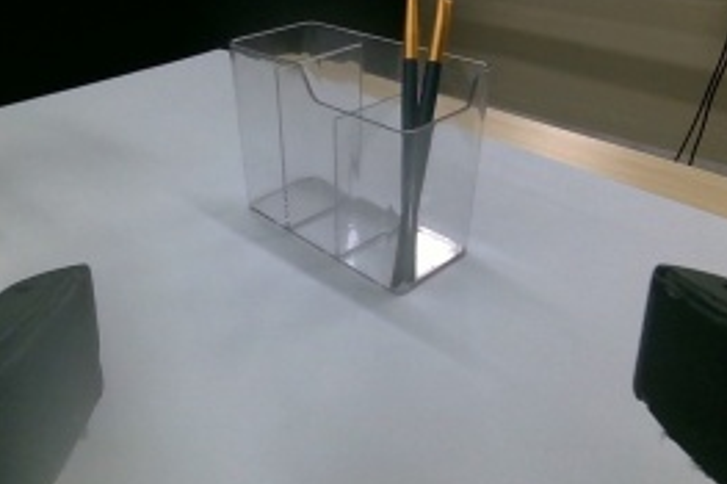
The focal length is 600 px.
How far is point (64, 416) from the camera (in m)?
0.07
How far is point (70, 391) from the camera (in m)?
0.07
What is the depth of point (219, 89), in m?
0.56
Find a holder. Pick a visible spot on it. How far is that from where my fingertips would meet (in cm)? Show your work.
Where the fingertips would meet: pixel (362, 285), depth ≈ 11.2 cm
Holder: pixel (360, 181), depth ≈ 27.8 cm
Ahead = object depth - fingertip depth = 27.8 - 11.2 = 16.6 cm
Right of the fingertips ≈ 1.2 cm
Down from the fingertips ≈ -3.8 cm
Straight-line distance = sqrt(ahead^2 + right^2 + down^2) = sqrt(16.6^2 + 1.2^2 + (-3.8)^2) = 17.1 cm
